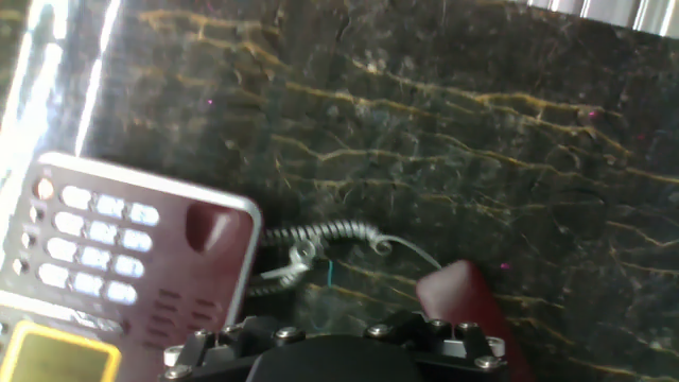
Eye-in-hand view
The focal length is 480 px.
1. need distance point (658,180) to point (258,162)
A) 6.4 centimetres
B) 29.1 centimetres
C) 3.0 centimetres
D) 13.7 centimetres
B
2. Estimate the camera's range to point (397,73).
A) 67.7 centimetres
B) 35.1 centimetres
B
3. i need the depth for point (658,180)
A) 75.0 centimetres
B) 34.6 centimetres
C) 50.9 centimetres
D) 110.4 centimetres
B
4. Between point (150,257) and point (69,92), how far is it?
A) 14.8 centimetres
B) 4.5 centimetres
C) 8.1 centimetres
A
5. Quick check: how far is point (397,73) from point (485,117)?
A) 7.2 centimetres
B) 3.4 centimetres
A
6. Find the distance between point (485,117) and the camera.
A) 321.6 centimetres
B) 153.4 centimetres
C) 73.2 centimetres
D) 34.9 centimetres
D
